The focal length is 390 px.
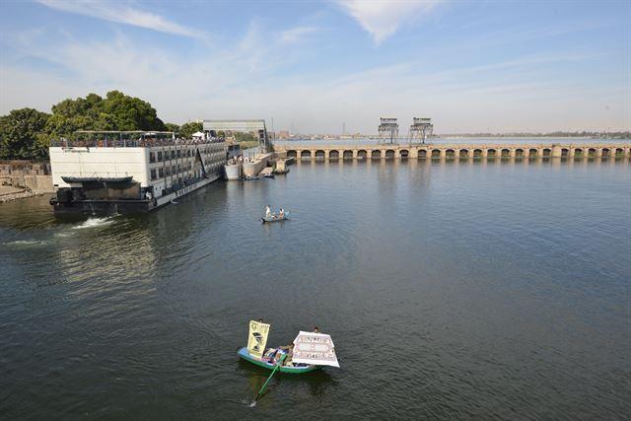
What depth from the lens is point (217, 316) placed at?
3416cm

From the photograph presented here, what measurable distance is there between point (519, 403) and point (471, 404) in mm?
2962

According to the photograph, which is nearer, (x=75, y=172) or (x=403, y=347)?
(x=403, y=347)

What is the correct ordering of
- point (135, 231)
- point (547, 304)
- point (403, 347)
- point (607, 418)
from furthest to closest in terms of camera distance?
point (135, 231), point (547, 304), point (403, 347), point (607, 418)

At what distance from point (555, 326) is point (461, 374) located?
11.8 m

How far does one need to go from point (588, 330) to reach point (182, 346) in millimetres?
32731

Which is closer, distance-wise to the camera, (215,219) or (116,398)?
(116,398)

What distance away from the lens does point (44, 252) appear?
50.6 m

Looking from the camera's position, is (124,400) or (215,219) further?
(215,219)

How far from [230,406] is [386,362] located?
443 inches

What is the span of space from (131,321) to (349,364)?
1891 cm

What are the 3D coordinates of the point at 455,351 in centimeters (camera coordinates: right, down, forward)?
(1053, 1064, 2944)

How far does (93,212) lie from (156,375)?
56976mm

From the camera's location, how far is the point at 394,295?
127 feet

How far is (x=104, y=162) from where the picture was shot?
2808 inches

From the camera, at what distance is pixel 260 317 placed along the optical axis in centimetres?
3381

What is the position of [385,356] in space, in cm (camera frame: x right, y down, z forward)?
(519, 1075, 2875)

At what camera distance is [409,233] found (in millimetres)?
61438

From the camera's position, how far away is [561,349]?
97.5 ft

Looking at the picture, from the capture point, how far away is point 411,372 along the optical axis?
27031mm

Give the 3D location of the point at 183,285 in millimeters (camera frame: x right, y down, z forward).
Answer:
(-13768, 7838, 40812)

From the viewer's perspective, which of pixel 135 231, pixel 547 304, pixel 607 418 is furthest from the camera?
pixel 135 231

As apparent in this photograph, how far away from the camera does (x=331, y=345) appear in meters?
27.5
